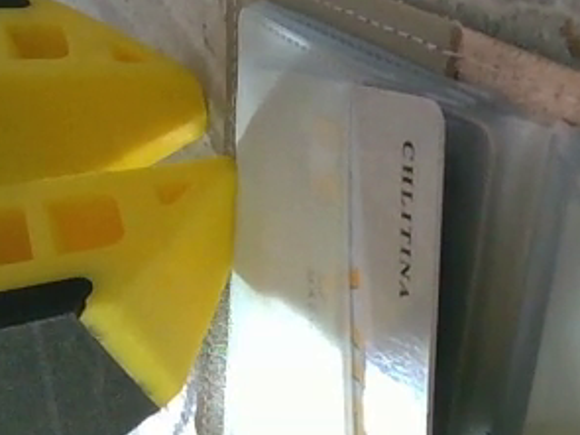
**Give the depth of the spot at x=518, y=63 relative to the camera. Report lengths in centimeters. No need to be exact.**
approx. 9 cm

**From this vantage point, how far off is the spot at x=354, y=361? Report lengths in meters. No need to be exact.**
approx. 0.10 m

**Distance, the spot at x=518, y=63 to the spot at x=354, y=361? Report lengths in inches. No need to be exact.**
approx. 2 in

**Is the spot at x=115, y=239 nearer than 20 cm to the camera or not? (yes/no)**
yes

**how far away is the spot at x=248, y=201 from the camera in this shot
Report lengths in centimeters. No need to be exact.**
approx. 13 cm

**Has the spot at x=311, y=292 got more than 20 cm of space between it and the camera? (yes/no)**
no

